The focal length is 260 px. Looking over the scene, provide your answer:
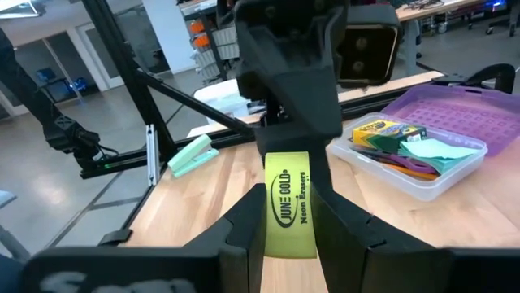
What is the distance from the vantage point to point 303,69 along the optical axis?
0.390 feet

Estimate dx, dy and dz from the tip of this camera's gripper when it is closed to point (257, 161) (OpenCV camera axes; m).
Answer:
(-0.017, 0.010, 0.456)

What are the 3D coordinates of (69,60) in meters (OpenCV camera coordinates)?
(-3.664, -1.670, 4.973)

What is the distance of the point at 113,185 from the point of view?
8.303 feet

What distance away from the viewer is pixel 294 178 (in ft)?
0.357

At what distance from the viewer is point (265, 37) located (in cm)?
12.9

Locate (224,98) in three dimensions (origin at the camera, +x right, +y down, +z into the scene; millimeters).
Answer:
(-301, -405, 2170)

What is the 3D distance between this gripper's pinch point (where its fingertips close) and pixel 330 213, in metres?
0.032

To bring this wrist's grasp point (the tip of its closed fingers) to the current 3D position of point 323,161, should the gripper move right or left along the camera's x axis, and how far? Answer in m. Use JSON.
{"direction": "right", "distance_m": 0.025}

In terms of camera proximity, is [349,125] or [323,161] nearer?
[323,161]

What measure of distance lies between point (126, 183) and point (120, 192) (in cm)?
14.3

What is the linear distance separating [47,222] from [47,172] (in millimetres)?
1445

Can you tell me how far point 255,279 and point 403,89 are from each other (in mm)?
683

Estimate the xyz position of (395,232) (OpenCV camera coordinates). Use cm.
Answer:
(3.3, 2.1, 6.5)

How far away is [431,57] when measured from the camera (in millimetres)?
3147

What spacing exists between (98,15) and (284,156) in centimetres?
60.4

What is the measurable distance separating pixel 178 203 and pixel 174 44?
532.4 cm

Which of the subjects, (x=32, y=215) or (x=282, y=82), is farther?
(x=32, y=215)

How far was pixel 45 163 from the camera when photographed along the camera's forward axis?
11.733 feet

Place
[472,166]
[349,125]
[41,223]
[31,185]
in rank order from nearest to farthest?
[472,166], [349,125], [41,223], [31,185]

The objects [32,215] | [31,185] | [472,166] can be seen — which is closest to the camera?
[472,166]

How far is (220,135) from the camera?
2.265 feet

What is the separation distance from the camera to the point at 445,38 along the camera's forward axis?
364.2cm

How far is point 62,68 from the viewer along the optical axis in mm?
4993

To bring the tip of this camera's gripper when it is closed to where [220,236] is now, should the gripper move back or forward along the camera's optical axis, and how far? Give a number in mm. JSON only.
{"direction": "back", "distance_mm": 46}

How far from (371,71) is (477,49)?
3819mm

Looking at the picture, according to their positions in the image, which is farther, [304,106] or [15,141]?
[15,141]
